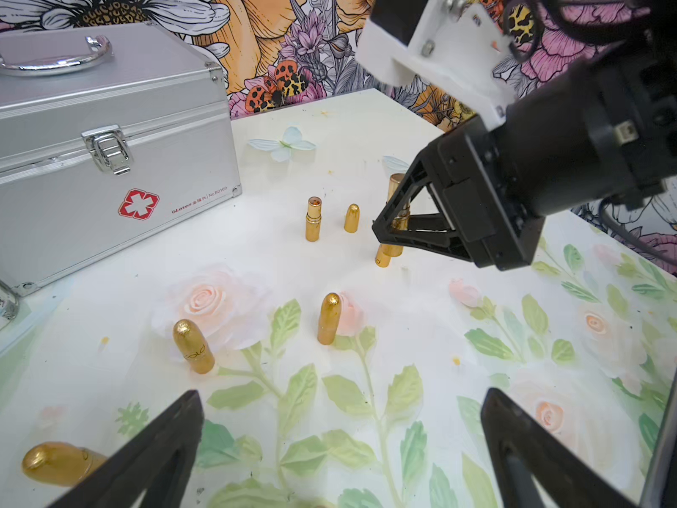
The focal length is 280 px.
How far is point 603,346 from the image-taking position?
339mm

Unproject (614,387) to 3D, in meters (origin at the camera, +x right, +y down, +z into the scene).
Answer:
(0.305, 0.138, 0.311)

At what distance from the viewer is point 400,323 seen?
0.328m

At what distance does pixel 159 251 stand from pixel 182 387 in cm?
16.2

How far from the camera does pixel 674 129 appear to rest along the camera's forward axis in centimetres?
9.6

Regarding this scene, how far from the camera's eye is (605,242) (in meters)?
0.457

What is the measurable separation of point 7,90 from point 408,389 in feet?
1.364

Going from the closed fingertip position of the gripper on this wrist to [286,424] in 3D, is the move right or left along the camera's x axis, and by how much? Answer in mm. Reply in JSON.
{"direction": "left", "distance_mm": 48}

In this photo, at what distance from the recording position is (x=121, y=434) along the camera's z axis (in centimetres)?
23.9

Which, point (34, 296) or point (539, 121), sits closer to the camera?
point (539, 121)

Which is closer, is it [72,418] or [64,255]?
[72,418]

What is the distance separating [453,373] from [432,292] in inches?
3.67

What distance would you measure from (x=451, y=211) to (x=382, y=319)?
8.31 inches

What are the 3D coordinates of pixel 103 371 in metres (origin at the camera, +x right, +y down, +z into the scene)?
(-0.212, 0.099, 0.266)

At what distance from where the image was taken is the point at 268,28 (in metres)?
0.526

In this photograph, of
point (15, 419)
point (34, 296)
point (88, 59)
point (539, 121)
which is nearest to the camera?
point (539, 121)

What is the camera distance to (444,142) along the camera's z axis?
0.125m

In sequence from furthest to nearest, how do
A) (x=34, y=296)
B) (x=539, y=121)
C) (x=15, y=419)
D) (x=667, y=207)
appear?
1. (x=667, y=207)
2. (x=34, y=296)
3. (x=15, y=419)
4. (x=539, y=121)

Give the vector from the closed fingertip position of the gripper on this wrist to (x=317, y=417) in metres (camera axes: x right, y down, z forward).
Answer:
(-0.021, 0.090, 0.165)

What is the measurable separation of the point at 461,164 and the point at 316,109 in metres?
0.575

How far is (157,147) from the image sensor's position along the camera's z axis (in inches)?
11.96

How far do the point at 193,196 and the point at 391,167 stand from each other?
1.095 ft

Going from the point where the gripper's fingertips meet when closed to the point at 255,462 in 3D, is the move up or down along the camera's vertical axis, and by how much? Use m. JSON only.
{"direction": "down", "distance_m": 0.110}

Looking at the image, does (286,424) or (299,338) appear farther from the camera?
(299,338)

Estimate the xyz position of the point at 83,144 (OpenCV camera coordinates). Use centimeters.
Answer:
(-22.7, -9.1, 25.8)

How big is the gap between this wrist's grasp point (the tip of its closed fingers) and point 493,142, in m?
0.126

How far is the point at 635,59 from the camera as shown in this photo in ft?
0.319
